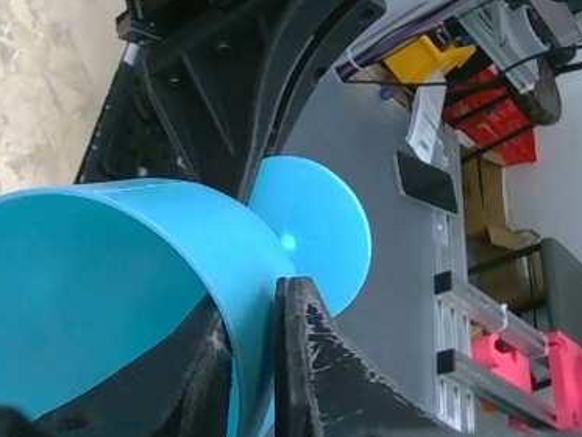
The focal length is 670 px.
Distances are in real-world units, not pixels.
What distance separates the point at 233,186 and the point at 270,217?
0.067 feet

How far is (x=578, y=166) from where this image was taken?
2882 millimetres

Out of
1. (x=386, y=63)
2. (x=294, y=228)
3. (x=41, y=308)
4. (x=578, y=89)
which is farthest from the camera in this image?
(x=578, y=89)

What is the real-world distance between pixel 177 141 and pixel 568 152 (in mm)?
2954

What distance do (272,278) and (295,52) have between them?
0.145 meters

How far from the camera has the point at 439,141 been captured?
1069 millimetres

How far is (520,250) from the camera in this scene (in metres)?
2.466

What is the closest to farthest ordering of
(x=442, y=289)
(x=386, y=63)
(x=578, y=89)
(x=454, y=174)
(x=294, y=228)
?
(x=294, y=228), (x=442, y=289), (x=386, y=63), (x=454, y=174), (x=578, y=89)

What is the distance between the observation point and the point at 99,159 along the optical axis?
58.2cm

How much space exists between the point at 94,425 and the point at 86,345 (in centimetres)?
10.6

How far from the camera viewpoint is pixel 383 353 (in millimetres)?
774

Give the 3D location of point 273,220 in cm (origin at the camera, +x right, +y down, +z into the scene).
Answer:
(-0.7, 0.1, 28.3)

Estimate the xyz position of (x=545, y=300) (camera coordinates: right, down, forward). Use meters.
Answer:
(0.865, 0.276, 2.280)

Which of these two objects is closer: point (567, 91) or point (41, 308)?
point (41, 308)

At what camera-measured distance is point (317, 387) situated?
89 millimetres

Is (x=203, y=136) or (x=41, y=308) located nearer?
(x=41, y=308)

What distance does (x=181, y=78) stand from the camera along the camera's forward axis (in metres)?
0.294

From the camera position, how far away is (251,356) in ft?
0.425

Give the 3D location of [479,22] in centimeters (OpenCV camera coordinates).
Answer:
(38.9, -40.3, 135.1)

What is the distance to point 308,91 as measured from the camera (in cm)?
29.2

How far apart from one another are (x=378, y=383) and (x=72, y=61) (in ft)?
1.897

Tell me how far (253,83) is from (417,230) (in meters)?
0.678
